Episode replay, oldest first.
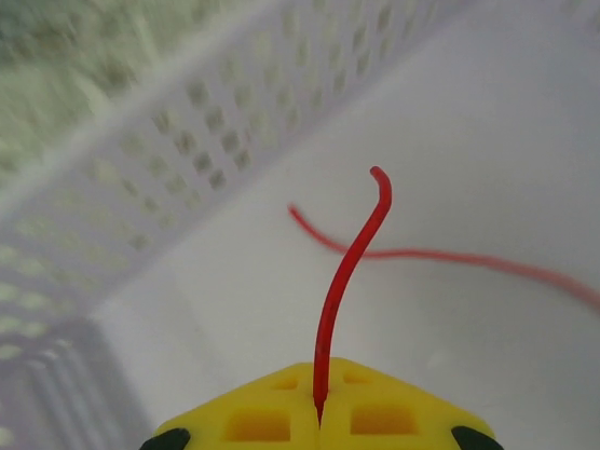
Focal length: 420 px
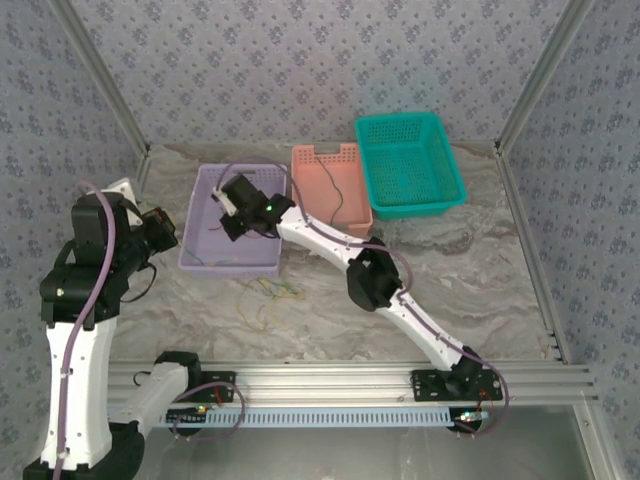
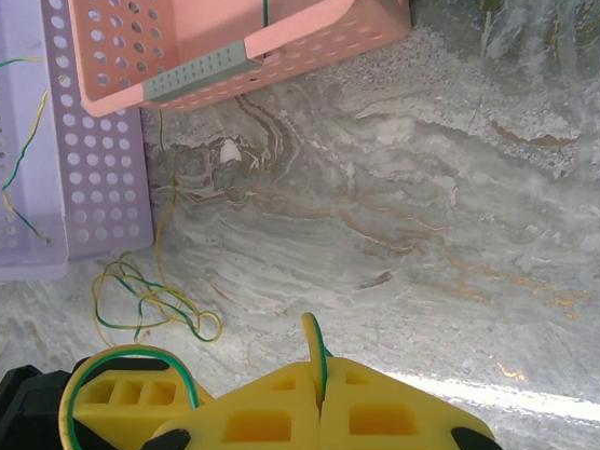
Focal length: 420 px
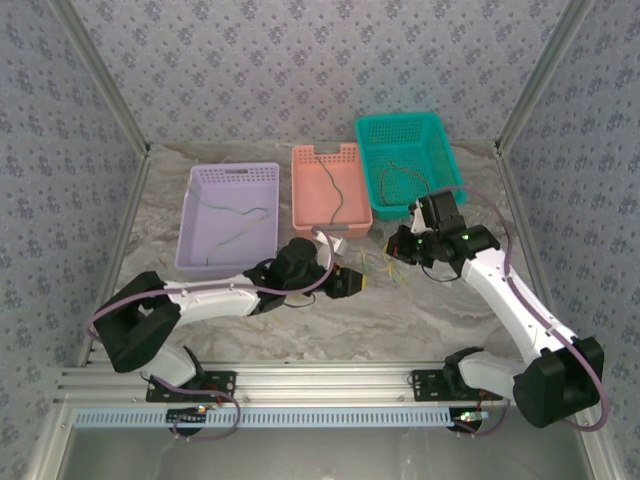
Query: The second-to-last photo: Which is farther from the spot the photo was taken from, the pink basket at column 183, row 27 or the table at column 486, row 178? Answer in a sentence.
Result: Of the two, the pink basket at column 183, row 27 and the table at column 486, row 178, the farther is the pink basket.
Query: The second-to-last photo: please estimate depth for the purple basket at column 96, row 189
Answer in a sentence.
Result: The camera's distance to the purple basket at column 96, row 189 comes out to 334 mm.
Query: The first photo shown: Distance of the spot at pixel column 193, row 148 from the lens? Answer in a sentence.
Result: Along the camera's viewing axis, the spot at pixel column 193, row 148 is 172 mm out.
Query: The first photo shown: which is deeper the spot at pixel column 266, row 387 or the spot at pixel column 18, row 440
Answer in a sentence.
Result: Between the spot at pixel column 266, row 387 and the spot at pixel column 18, row 440, the one lying at greater depth is the spot at pixel column 18, row 440.
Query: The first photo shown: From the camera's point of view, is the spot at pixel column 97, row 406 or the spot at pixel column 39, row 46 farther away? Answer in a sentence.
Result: Looking at the spot at pixel column 39, row 46 and the spot at pixel column 97, row 406, the one further back is the spot at pixel column 39, row 46.
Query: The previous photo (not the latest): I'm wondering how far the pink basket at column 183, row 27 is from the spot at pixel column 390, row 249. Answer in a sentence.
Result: distance from the spot at pixel column 390, row 249 to the pink basket at column 183, row 27 is roughly 240 mm
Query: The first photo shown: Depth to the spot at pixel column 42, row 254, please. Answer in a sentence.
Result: From the lens, the spot at pixel column 42, row 254 is about 162 mm away.
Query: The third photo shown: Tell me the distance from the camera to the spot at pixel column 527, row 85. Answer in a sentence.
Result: Relative to the camera, the spot at pixel column 527, row 85 sits at a depth of 206 mm.
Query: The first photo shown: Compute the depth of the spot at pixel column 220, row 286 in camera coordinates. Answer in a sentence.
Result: The picture puts the spot at pixel column 220, row 286 at a depth of 200 mm.
